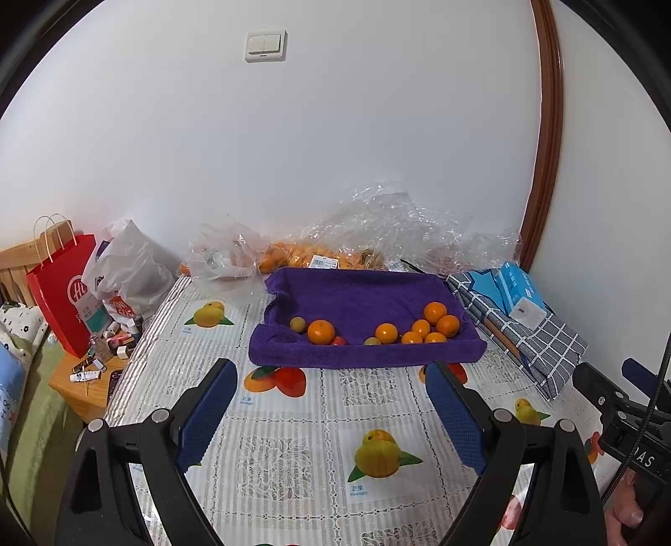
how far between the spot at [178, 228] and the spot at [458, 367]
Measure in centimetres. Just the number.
70.1
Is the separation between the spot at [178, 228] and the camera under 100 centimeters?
Yes.
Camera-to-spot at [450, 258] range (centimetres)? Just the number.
59.6
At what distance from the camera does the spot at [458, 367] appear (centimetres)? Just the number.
36.3
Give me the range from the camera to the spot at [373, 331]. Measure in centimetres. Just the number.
41.7
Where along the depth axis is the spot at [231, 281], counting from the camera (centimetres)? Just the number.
49.9
